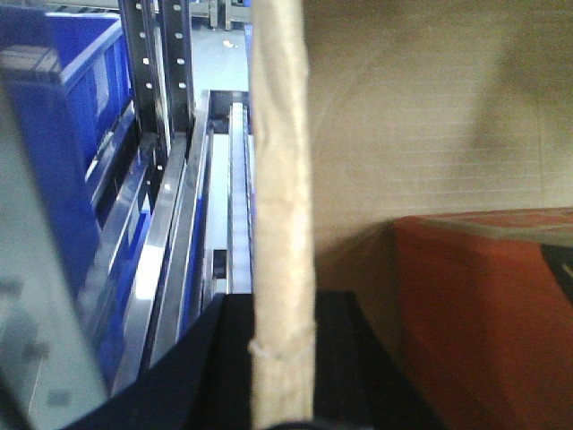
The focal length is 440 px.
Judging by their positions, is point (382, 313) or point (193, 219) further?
point (193, 219)

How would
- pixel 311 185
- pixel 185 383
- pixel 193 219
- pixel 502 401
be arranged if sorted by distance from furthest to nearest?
pixel 193 219 → pixel 311 185 → pixel 502 401 → pixel 185 383

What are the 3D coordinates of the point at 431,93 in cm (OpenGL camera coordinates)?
(9.0, 5.9, -25.7)

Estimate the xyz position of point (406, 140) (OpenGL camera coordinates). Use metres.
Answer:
(0.076, 0.032, -0.258)

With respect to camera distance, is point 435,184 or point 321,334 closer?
point 321,334

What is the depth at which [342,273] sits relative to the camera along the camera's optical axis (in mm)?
258

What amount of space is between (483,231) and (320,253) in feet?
0.35

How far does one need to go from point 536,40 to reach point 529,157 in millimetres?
67

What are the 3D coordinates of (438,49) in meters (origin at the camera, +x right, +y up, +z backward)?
(0.093, 0.084, -0.254)

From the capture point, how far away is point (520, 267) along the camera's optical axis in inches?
5.70

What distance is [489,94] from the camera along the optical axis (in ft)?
0.85

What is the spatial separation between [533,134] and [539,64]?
41mm

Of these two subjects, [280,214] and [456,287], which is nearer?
[280,214]

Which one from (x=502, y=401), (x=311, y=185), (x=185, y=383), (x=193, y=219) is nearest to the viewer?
(x=185, y=383)

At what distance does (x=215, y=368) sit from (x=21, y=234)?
0.466 feet

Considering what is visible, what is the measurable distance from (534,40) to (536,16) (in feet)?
0.04

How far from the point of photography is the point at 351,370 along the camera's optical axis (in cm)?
7.8

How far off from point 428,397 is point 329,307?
0.554 ft

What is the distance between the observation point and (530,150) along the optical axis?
10.37 inches

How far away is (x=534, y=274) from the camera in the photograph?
0.14 meters

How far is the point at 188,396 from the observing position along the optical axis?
0.07m

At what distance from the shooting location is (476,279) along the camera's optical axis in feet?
0.57

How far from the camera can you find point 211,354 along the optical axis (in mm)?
85
